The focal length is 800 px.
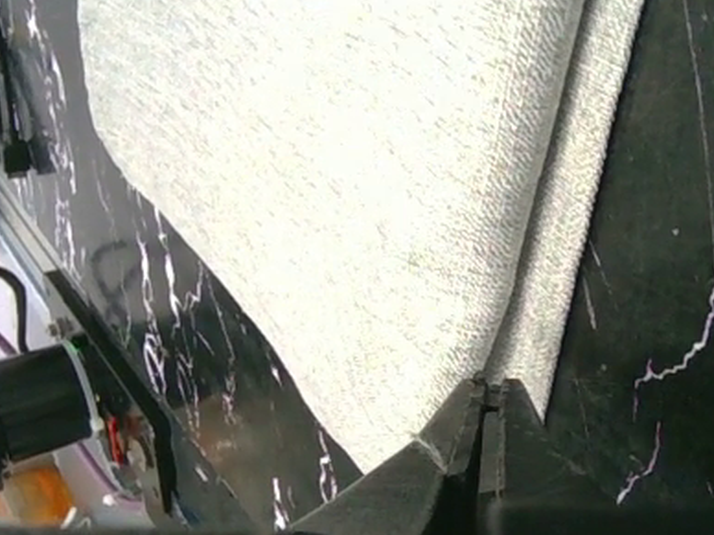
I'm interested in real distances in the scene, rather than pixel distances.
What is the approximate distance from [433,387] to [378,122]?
5.9cm

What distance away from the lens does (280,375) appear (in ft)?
0.96

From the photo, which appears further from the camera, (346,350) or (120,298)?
(120,298)

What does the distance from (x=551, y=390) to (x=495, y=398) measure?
0.04 m

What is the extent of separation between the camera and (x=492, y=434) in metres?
0.11

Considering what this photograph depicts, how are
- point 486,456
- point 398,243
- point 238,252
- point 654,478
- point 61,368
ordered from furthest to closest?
point 61,368, point 238,252, point 398,243, point 654,478, point 486,456

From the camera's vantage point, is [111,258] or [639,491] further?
[111,258]

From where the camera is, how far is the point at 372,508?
0.09m

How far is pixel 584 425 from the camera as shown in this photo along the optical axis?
0.521ft

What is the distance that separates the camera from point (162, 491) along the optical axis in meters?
0.48

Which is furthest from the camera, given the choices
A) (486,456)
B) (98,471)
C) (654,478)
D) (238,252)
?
(98,471)

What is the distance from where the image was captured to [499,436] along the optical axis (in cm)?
10.7

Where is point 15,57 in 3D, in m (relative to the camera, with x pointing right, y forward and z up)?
(-0.192, 0.515, 0.121)

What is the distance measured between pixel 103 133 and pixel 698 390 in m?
0.30

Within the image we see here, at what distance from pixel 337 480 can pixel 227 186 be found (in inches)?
4.12

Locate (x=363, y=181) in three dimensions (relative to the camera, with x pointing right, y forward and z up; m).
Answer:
(0.002, 0.191, 0.020)

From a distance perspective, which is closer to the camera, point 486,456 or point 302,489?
point 486,456

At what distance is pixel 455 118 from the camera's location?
150 mm

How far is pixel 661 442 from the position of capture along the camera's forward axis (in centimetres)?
14.0

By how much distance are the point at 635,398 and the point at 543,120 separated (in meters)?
0.06

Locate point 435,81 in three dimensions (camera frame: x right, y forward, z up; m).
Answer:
(0.015, 0.154, 0.035)

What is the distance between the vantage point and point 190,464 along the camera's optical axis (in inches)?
17.22

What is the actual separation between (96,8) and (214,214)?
100 mm
